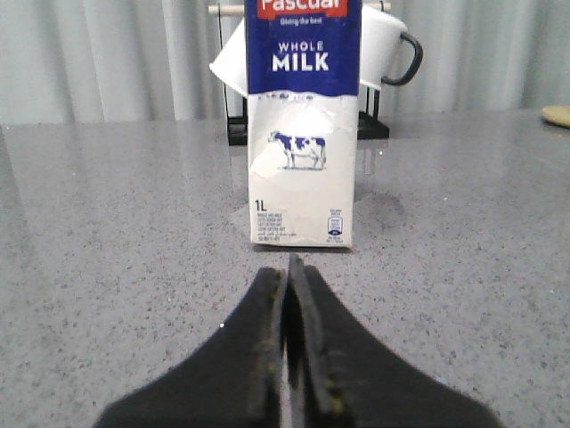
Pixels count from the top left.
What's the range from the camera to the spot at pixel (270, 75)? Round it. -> 28 cm.
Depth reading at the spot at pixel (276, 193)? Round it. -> 30 cm.
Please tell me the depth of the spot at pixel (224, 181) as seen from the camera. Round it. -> 46 cm.
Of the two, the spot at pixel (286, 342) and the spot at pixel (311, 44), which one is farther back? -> The spot at pixel (311, 44).
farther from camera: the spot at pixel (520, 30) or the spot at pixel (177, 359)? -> The spot at pixel (520, 30).
